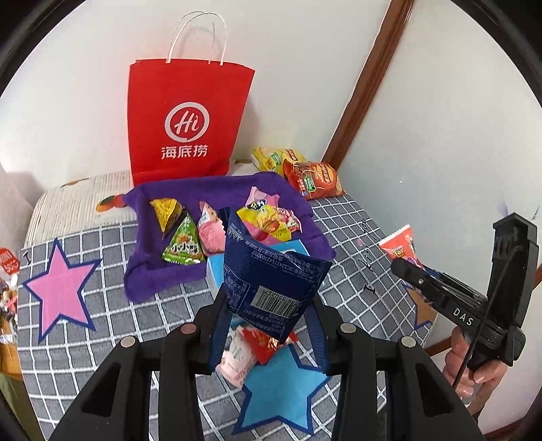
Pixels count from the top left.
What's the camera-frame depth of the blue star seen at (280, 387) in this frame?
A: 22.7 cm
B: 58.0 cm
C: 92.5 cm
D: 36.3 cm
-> A
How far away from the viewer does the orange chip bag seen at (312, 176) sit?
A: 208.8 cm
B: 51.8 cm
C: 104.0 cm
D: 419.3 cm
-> B
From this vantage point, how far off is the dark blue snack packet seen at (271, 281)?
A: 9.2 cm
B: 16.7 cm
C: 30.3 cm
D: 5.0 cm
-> A
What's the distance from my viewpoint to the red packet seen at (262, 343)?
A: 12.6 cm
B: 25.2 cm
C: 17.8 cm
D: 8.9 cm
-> B
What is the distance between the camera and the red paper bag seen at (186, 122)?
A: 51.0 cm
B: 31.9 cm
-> B
